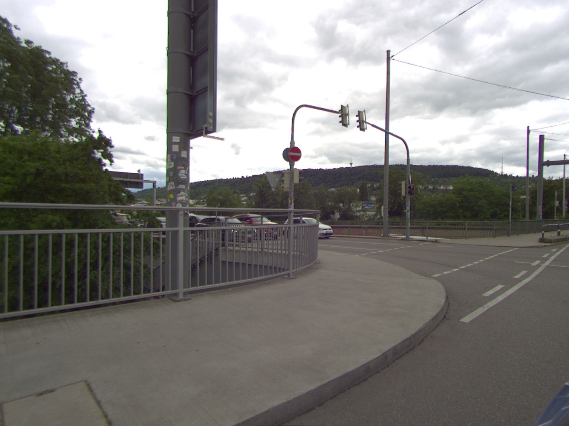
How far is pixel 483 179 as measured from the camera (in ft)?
201

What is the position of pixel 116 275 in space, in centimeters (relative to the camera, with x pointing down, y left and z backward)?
(207, 577, -1234)

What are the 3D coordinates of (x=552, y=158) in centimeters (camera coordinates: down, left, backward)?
(-423, -2170, -2798)

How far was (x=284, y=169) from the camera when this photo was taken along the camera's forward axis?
14432mm

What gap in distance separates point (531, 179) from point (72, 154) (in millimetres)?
47476

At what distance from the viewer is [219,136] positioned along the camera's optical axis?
5.40 meters

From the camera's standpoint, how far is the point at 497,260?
38.6 ft

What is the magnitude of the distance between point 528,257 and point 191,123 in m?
12.4

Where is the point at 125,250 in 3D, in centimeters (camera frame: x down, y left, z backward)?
(47, 208, -470)

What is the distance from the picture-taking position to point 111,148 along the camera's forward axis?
13774 millimetres

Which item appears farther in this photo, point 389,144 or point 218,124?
point 389,144

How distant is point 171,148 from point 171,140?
0.13 meters

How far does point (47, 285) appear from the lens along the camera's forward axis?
43.0 ft

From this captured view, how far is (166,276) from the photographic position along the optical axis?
1907 cm

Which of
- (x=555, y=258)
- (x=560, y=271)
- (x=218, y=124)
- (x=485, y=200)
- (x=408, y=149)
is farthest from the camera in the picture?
(x=485, y=200)

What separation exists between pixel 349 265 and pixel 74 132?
1593 inches

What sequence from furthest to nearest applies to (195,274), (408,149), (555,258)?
(408,149), (195,274), (555,258)

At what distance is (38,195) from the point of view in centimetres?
1292

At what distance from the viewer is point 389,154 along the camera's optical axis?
22458 millimetres

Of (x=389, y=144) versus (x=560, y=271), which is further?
(x=389, y=144)

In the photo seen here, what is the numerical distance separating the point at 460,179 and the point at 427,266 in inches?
2431

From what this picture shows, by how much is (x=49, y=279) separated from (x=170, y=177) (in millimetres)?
9023

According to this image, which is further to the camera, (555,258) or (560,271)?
(555,258)
